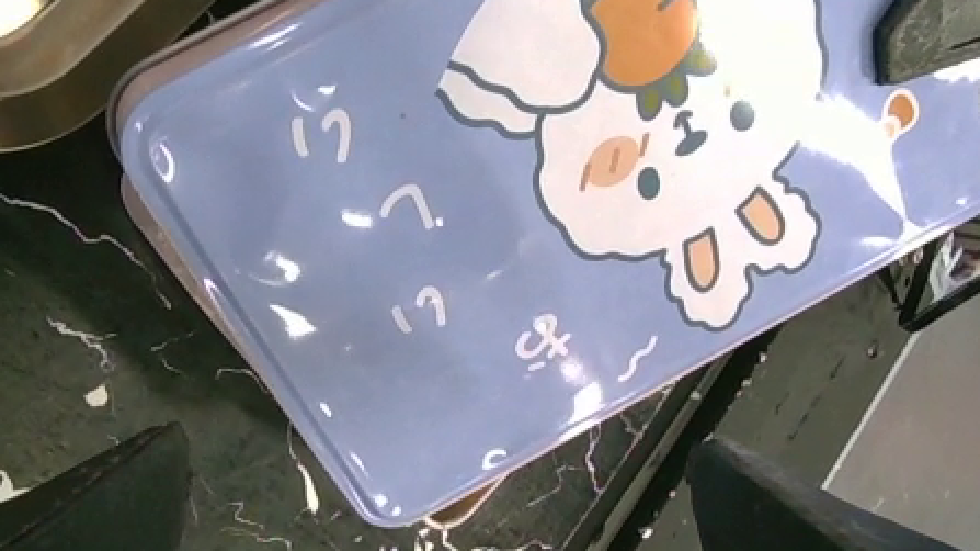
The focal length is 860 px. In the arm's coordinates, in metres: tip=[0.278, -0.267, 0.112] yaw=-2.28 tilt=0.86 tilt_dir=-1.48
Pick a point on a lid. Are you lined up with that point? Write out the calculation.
Lid: pixel (628, 181)
Going straight down, the gripper lands at: (345, 399)
Error right in the image: about 0.051 m
Error up in the image: about 0.044 m
Image right, in the arm's axes = (cos(yaw), sin(yaw)) = (cos(-2.28), sin(-2.28)) = (-0.651, -0.759)
Image up, in the arm's axes = (-sin(yaw), cos(yaw)) = (0.759, -0.651)
Move = error right * image right + error up * image up = 0.051 * (-0.651, -0.759) + 0.044 * (0.759, -0.651) = (0.000, -0.067) m
Target = tip + move = (0.278, -0.267) + (0.000, -0.067) = (0.278, -0.334) m
Length of the move = sqrt(0.000^2 + (-0.067)^2) = 0.067 m
Lined up (within 0.02 m)? 0.067 >= 0.02, so no
